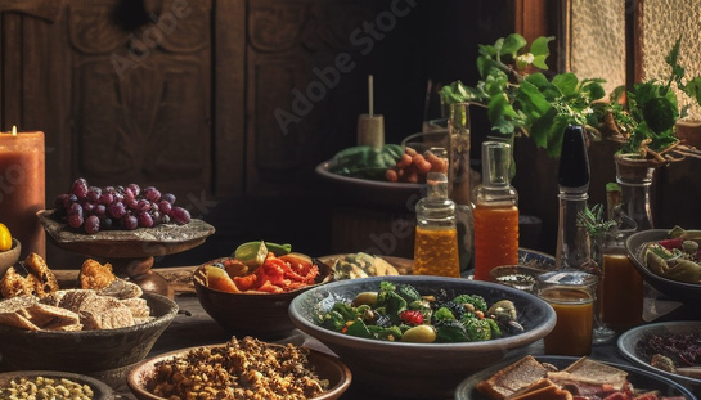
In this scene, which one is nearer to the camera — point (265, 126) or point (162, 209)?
point (162, 209)

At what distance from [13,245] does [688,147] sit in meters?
2.00

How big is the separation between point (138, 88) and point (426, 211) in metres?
3.06

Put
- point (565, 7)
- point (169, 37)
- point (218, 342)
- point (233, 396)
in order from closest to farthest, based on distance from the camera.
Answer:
point (233, 396), point (218, 342), point (565, 7), point (169, 37)

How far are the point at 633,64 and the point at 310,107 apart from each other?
2.05 meters

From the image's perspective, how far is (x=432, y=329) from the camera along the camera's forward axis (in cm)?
205

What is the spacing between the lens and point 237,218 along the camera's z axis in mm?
5458

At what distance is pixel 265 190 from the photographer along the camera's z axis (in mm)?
5508

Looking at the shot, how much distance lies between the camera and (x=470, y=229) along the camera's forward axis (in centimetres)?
283

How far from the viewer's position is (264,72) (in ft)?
17.8

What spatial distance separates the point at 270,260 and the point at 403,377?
20.4 inches

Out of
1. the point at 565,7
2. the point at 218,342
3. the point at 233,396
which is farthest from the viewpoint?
the point at 565,7

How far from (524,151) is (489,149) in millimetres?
1999

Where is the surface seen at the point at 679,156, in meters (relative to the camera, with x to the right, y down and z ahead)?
(0.96, -0.13, 3.38)

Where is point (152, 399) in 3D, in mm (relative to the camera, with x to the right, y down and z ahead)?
(-323, 326, 1820)

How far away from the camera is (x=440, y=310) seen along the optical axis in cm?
214

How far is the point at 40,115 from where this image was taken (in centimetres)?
524

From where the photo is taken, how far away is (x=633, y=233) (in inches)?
102

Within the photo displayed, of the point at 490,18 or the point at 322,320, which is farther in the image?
the point at 490,18

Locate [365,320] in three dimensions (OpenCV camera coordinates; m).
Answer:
(0.03, 0.23, 2.14)

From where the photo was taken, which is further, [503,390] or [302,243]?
[302,243]

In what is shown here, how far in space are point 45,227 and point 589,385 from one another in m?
1.26

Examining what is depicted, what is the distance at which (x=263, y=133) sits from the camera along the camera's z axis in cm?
547
